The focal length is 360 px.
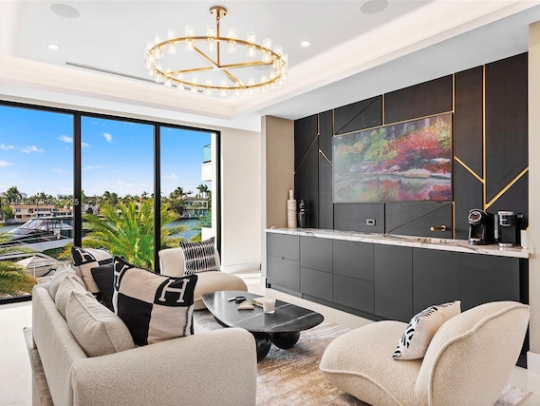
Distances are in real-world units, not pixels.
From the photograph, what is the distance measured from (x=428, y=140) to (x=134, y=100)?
3829 millimetres

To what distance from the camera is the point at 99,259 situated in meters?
3.24

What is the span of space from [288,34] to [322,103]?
150 centimetres

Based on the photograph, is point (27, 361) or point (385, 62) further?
point (385, 62)

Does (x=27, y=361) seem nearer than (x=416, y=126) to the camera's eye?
Yes

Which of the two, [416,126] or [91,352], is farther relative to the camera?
[416,126]

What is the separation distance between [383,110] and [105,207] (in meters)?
4.18

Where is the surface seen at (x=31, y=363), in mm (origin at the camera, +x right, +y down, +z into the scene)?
(-1841, 1239, 2771)

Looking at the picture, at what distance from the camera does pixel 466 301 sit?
3241mm

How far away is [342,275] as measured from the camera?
4.46 m

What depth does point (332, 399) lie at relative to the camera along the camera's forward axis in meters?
2.39

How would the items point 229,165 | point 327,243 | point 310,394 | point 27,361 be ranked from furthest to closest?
point 229,165 > point 327,243 > point 27,361 > point 310,394

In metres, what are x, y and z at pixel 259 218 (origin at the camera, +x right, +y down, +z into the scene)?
(-0.21, 0.30, 7.14)

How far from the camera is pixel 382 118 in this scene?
4.58 meters

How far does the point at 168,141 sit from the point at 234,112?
1266 mm

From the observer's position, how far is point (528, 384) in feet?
8.86

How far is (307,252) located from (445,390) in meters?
3.23

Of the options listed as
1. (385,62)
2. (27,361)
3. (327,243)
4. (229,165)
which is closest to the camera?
(27,361)

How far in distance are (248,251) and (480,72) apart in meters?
4.72

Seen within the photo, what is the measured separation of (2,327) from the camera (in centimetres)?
376

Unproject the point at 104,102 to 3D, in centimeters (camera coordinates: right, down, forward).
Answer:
(-224, -136, 488)

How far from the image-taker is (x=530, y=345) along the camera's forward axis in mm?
2880

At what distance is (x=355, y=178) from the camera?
4.91 metres
